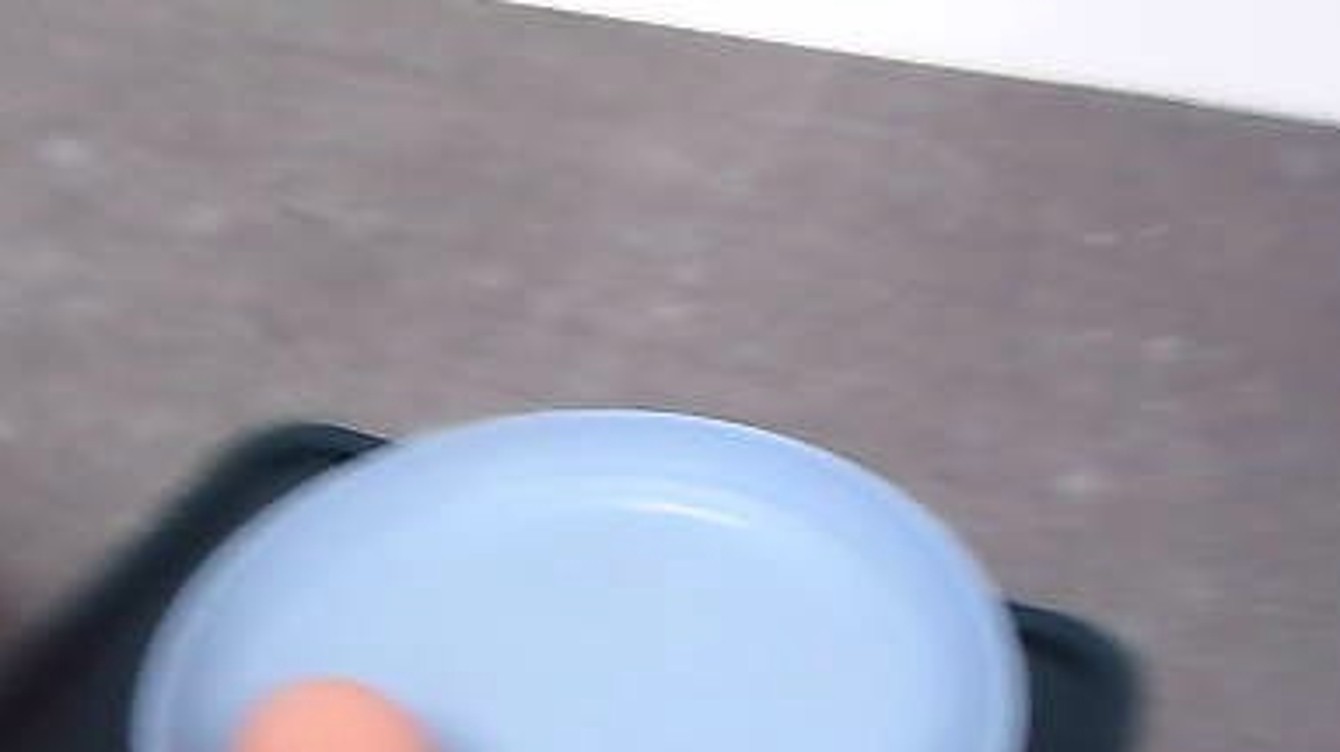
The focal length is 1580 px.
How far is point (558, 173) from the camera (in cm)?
62.0
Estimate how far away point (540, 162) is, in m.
0.627
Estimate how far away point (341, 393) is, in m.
0.503
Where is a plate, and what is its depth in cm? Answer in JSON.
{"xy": [690, 627], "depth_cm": 41.0}
